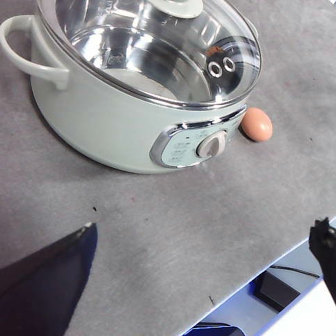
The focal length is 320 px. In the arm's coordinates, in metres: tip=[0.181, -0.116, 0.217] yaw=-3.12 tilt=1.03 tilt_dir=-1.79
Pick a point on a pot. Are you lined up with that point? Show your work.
Pot: pixel (109, 126)
Spot straight below the gripper: (120, 325)
Gap right in the image: about -0.048 m
Gap up in the image: about 0.151 m
Image right, in the arm's axes = (cos(yaw), sin(yaw)) = (cos(-3.12), sin(-3.12)) = (-1.000, -0.022)
Image up, in the arm's axes = (-sin(yaw), cos(yaw)) = (0.022, -1.000)
Move = gap right * image right + gap up * image up = -0.048 * (-1.000, -0.022) + 0.151 * (0.022, -1.000) = (0.051, -0.150) m
Target = tip + move = (0.181, -0.116) + (0.051, -0.150) = (0.232, -0.266) m
Length of the move = sqrt(0.051^2 + (-0.150)^2) = 0.158 m
Lined up (within 0.02 m)? 0.158 >= 0.02, so no
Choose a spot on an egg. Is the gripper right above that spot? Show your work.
Egg: pixel (257, 124)
Spot straight below the gripper: (120, 325)
Gap right in the image: about 0.158 m
Gap up in the image: about 0.283 m
Image right, in the arm's axes = (cos(yaw), sin(yaw)) = (cos(-3.12), sin(-3.12)) = (-1.000, -0.022)
Image up, in the arm's axes = (-sin(yaw), cos(yaw)) = (0.022, -1.000)
Move = gap right * image right + gap up * image up = 0.158 * (-1.000, -0.022) + 0.283 * (0.022, -1.000) = (-0.152, -0.286) m
Target = tip + move = (0.181, -0.116) + (-0.152, -0.286) = (0.029, -0.402) m
Length of the move = sqrt((-0.152)^2 + (-0.286)^2) = 0.324 m
Lined up (within 0.02 m)? 0.324 >= 0.02, so no
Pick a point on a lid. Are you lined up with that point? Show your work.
Lid: pixel (155, 49)
Spot straight below the gripper: (120, 325)
Gap right in the image: about -0.014 m, after correcting for the viewing angle (in raw pixels, the point is right of the landing spot)
Gap up in the image: about 0.336 m
Image right, in the arm's axes = (cos(yaw), sin(yaw)) = (cos(-3.12), sin(-3.12)) = (-1.000, -0.022)
Image up, in the arm's axes = (-sin(yaw), cos(yaw)) = (0.022, -1.000)
Move = gap right * image right + gap up * image up = -0.014 * (-1.000, -0.022) + 0.336 * (0.022, -1.000) = (0.021, -0.336) m
Target = tip + move = (0.181, -0.116) + (0.021, -0.336) = (0.202, -0.452) m
Length of the move = sqrt(0.021^2 + (-0.336)^2) = 0.337 m
Lined up (within 0.02 m)? 0.337 >= 0.02, so no
